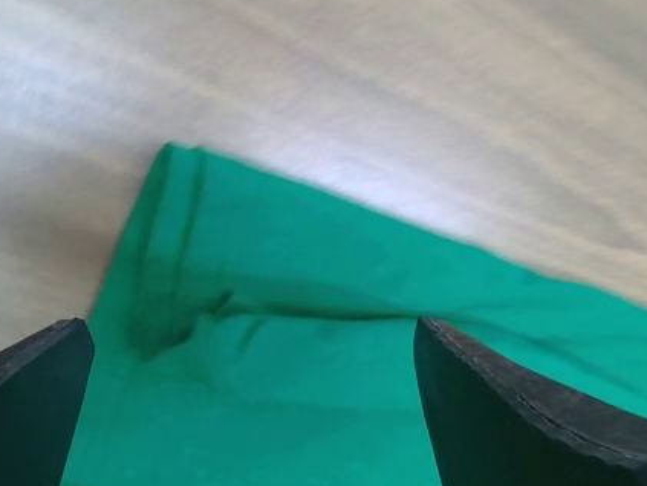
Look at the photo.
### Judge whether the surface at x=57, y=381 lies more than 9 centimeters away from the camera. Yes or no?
yes

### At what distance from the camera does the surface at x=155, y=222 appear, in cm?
21.1 centimeters

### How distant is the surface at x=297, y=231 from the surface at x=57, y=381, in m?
0.124 meters

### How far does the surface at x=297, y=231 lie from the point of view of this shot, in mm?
233 millimeters

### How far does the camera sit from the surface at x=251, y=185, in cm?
22.4 centimeters

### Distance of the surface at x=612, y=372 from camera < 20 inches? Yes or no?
yes

